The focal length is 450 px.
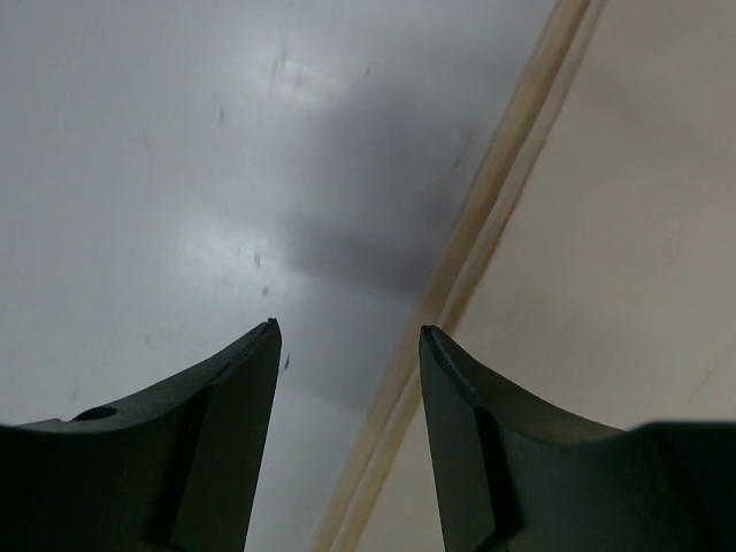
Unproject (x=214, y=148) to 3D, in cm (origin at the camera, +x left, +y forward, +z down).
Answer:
(6.6, 19.4, -5.6)

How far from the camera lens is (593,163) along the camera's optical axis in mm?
200

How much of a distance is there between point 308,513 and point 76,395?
5.63 inches

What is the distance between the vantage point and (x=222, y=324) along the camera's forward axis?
221 mm

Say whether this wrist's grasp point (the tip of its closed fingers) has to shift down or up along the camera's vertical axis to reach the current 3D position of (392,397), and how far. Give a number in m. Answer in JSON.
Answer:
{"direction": "down", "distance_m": 0.044}

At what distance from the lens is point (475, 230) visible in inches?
8.20

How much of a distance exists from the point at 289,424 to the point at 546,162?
183 mm

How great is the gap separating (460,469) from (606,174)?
0.167 m

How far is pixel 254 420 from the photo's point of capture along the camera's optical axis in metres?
0.120

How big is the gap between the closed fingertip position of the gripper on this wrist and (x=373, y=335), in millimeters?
76

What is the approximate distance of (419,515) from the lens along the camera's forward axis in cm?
26.2

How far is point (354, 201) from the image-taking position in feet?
0.665

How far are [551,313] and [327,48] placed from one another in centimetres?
16.0

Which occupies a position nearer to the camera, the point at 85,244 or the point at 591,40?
the point at 591,40

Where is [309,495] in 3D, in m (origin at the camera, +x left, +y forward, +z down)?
(0.032, 0.257, 0.124)

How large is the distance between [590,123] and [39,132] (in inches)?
9.36

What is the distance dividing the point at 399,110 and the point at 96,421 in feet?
0.540

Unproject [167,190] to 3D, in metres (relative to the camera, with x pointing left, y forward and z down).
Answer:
(0.089, 0.199, -0.039)

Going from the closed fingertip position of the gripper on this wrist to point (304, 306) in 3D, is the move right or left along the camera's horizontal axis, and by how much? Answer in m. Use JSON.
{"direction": "left", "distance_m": 0.024}

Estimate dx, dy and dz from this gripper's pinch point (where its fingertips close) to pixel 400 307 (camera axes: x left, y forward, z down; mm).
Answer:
(-23, 70, -4)

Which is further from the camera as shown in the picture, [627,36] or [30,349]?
[30,349]

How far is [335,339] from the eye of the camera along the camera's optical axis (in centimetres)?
22.5

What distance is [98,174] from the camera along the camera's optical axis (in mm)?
196

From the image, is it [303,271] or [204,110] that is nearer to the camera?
[204,110]

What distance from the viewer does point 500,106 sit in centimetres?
19.2
